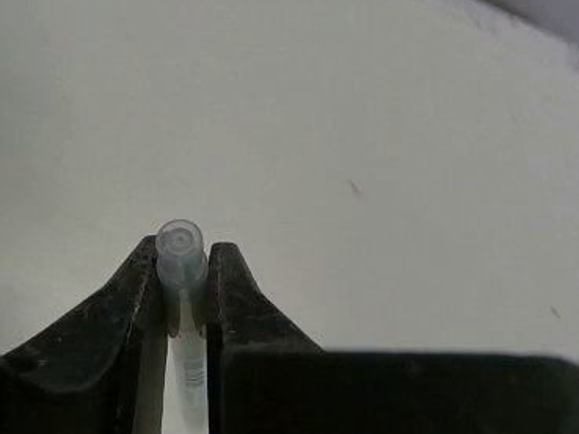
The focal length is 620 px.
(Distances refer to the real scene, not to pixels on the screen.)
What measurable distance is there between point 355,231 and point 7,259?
23.2 centimetres

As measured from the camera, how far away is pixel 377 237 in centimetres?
44.9

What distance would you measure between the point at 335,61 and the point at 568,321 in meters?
0.283

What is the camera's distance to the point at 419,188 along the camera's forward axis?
47.2 cm

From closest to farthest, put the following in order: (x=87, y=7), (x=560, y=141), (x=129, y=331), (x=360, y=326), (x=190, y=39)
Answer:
(x=129, y=331), (x=87, y=7), (x=190, y=39), (x=360, y=326), (x=560, y=141)

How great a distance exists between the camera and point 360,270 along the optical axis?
17.25 inches

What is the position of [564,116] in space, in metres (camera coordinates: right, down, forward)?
(0.236, -0.088, 0.558)

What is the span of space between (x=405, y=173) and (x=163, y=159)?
18.6 centimetres

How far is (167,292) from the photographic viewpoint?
0.131m

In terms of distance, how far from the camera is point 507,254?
0.505 meters

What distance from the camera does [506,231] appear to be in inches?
19.99

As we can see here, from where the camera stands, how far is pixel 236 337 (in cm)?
8.8

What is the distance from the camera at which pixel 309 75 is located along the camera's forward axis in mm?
439

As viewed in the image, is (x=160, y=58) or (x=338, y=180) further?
(x=338, y=180)

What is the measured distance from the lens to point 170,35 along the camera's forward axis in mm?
392

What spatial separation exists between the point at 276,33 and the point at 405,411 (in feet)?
1.380

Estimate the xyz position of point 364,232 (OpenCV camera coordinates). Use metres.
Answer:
(0.052, 0.011, 0.444)

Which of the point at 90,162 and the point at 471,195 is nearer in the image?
the point at 90,162

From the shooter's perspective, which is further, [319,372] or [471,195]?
[471,195]

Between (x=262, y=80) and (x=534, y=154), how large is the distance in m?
0.251

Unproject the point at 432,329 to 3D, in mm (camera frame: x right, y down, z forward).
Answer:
(101, 81, 462)

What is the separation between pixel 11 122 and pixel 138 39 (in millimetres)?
97

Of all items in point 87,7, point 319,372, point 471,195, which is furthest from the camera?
point 471,195
